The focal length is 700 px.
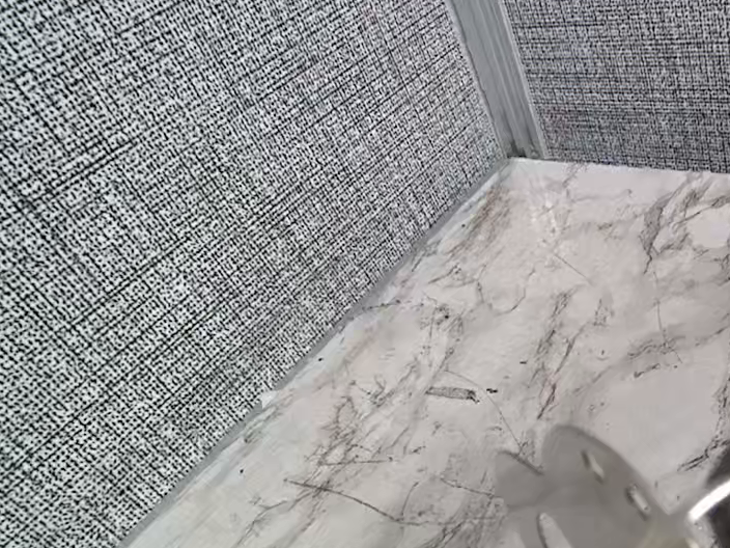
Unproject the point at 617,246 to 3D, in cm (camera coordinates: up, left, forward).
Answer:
(2.5, -20.2, 55.0)

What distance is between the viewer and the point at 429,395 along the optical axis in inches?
20.18

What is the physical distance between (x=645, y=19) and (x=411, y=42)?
0.221 m

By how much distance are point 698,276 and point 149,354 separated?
40.4cm

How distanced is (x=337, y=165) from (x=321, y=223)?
0.166ft

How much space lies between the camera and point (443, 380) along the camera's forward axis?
1.695ft

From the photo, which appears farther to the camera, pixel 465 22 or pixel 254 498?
pixel 465 22

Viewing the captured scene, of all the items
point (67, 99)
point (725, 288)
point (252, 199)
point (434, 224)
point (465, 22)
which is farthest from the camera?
point (465, 22)

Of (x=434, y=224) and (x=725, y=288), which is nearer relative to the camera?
(x=725, y=288)

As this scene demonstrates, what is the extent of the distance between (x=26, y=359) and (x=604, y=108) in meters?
0.520

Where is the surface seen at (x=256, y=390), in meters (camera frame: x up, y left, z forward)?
(-0.092, 0.080, 0.628)

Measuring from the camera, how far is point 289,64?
64.2 cm

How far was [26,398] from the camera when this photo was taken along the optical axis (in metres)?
0.544

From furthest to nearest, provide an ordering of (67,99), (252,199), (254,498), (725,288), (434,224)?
(434,224), (252,199), (67,99), (254,498), (725,288)

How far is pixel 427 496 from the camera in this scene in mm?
439

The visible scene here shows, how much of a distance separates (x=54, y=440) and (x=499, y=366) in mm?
294

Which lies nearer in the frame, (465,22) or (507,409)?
(507,409)

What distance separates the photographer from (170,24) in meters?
0.585

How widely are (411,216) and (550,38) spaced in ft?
0.711

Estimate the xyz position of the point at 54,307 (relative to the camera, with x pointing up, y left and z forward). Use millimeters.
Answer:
(-26, 186, 552)

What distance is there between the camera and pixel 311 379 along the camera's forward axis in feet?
1.941

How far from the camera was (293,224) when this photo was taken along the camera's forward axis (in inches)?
25.65

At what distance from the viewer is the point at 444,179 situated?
0.745 m
